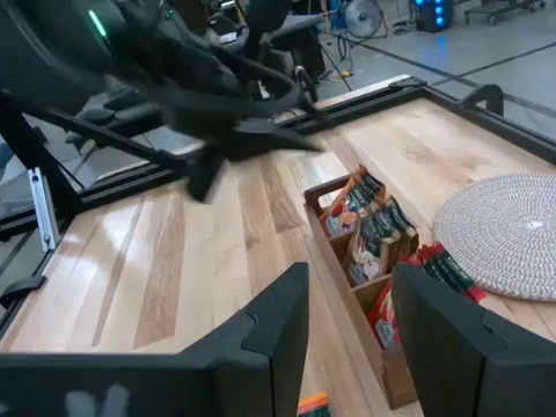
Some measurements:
Q: Quick one: gripper-relative move to the wooden tray near column 358, row 295, all three components?
Options: 2.6 centimetres to the right, 12.2 centimetres up, 17.5 centimetres forward | 2.6 centimetres to the right, 12.2 centimetres down, 17.5 centimetres forward | 2.6 centimetres to the left, 12.2 centimetres up, 17.5 centimetres forward | 2.6 centimetres to the left, 12.2 centimetres down, 17.5 centimetres forward
A: 2.6 centimetres to the right, 12.2 centimetres down, 17.5 centimetres forward
